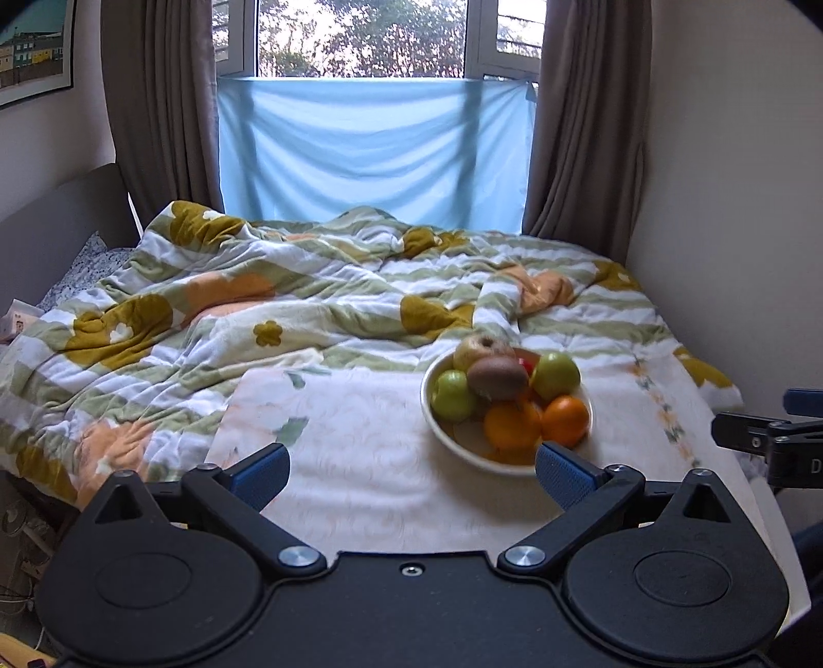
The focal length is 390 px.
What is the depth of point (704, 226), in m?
0.862
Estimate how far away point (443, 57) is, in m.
1.146
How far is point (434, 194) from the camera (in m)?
1.485
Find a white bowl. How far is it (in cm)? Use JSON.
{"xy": [469, 432], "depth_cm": 40.4}
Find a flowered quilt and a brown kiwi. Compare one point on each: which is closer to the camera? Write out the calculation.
Flowered quilt: pixel (127, 376), depth ≈ 69.1 cm
Brown kiwi: pixel (498, 379), depth ≈ 36.0 cm
Depths: 36.0 < 69.1
Answer: brown kiwi
